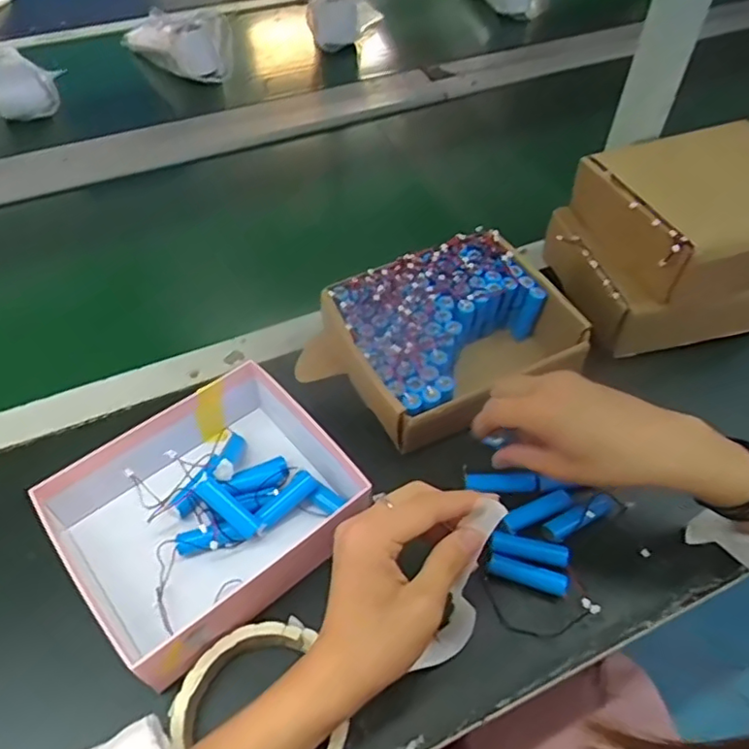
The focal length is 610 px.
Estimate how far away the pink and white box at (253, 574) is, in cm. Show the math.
Edges: (83, 599), (312, 418)
Real size ≈ 19.3 cm
Size in pixels = √((312 − 83)² + (599 − 418)²) = 292 px
Depth = focal length × real size ÷ size in pixels = 610 × 19.3 ÷ 292 = 40.3 cm
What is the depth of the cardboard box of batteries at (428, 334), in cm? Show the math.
Edges: (303, 382), (533, 269)
Real size ≈ 20.8 cm
Size in pixels = √((533 − 303)² + (382 − 269)²) = 256 px
Depth = focal length × real size ÷ size in pixels = 610 × 20.8 ÷ 256 = 49.6 cm
